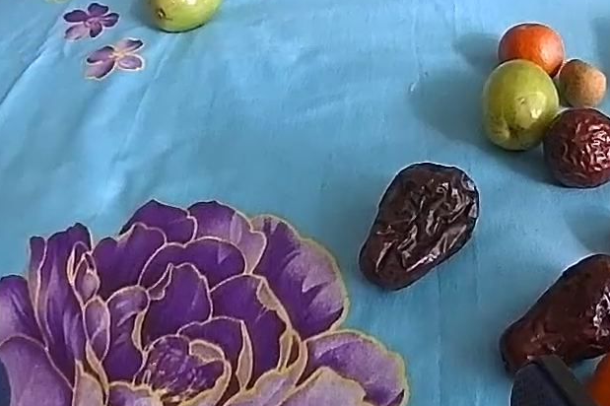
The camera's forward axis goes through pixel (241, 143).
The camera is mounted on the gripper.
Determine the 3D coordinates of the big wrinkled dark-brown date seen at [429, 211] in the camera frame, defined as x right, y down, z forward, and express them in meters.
(0.064, 0.012, 0.217)
